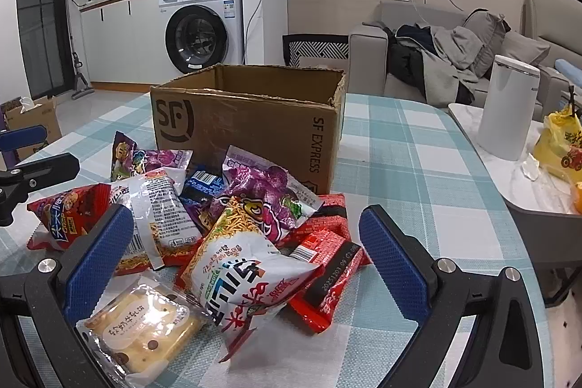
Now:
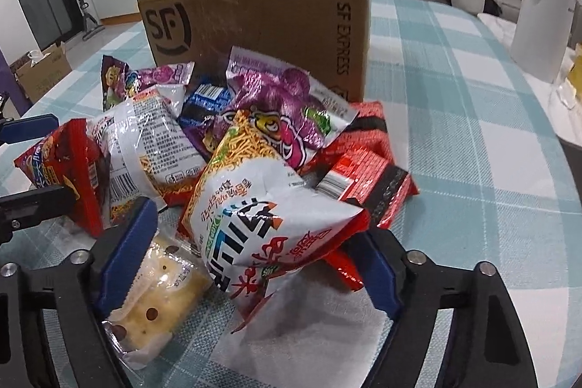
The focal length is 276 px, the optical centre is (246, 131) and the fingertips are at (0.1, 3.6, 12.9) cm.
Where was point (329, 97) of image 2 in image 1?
[301, 190]
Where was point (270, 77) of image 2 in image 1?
[257, 172]
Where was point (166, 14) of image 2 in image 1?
[174, 106]
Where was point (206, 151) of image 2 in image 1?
[201, 225]
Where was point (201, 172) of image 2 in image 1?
[199, 240]
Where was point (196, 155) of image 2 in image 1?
[193, 227]
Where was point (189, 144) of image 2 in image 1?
[189, 218]
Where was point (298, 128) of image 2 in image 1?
[276, 213]
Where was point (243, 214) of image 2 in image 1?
[237, 267]
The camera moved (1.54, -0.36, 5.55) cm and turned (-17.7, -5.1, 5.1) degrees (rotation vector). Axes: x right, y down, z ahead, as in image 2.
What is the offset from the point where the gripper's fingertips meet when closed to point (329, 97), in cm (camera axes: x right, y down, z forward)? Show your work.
In image 1: (301, 190)
Lens distortion: small
With the camera's turn undone = (301, 190) rotated by (17.7, 5.1, -5.1) degrees = (327, 98)
Parallax in x = 327 - 329 = -2 px, too small to triangulate
Depth by eye ≈ 18.5 cm
Right of the camera = (x - centre x) × depth / focal length = (329 - 246) × 18.5 / 276 = 5.6 cm
Down from the camera = (y - centre y) × depth / focal length = (97 - 131) × 18.5 / 276 = -2.3 cm
From the fingertips = (right, down, depth) - fingertips = (5.6, -2.3, 18.5) - (0.1, 3.6, 12.9) = (5.5, -5.9, 5.6) cm
Between the fingers? no
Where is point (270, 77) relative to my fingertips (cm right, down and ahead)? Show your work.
In image 1: (257, 172)
Lens distortion: small
With the camera's turn undone = (257, 172) rotated by (17.7, 5.1, -5.1) degrees = (282, 84)
Parallax in x = 282 - 270 = 12 px
Pixels from centre = 282 - 246 = 36 px
Depth = (focal length × move right - pixels from centre × move ahead) / parallax = (276 × 1.54 - 36 × 5.55) / 12 = (425.04 - 199.8) / 12 = 225.24 / 12 = 18.8 cm
Right of the camera = (x - centre x) × depth / focal length = (270 - 246) × 18.8 / 276 = 1.6 cm
Down from the camera = (y - centre y) × depth / focal length = (77 - 131) × 18.8 / 276 = -3.7 cm
From the fingertips = (right, down, depth) - fingertips = (1.6, -3.7, 18.8) - (0.1, 3.6, 12.9) = (1.5, -7.3, 5.9) cm
Between the fingers? no
